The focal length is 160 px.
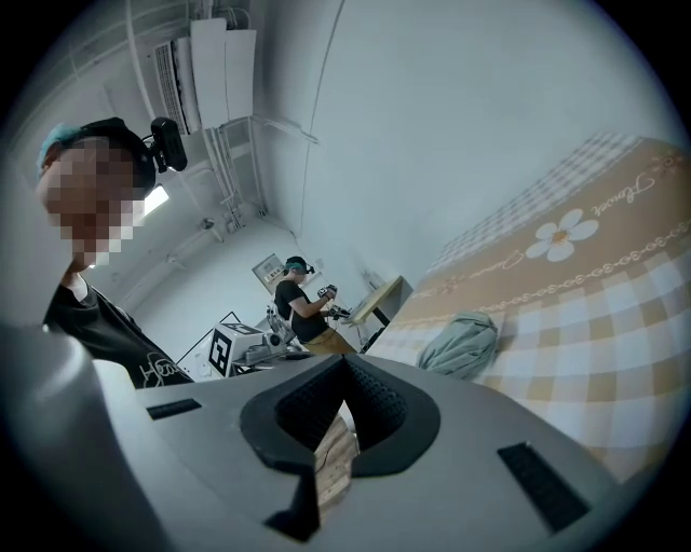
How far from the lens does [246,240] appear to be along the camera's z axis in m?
2.579

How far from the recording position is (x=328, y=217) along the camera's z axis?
1.746 meters

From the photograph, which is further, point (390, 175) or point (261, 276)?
point (261, 276)

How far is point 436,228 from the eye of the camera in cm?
97.0

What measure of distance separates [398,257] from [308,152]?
128.9cm

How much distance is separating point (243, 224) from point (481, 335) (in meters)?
3.341

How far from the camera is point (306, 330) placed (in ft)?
4.370

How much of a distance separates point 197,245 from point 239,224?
2.674 ft

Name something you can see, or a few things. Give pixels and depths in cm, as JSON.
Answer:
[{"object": "umbrella", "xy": [460, 343], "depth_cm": 19.8}]

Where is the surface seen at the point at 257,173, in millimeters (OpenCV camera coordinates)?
(-1284, -1483, 2001)

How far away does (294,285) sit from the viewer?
1.375 m

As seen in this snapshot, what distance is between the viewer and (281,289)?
132.6cm

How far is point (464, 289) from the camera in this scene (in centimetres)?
40.7

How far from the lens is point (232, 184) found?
1889 millimetres

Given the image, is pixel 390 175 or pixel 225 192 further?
pixel 225 192

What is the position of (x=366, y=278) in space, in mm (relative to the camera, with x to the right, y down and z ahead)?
(235, 53, 1764)

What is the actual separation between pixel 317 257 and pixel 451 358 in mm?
2484

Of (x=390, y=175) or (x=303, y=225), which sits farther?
(x=303, y=225)
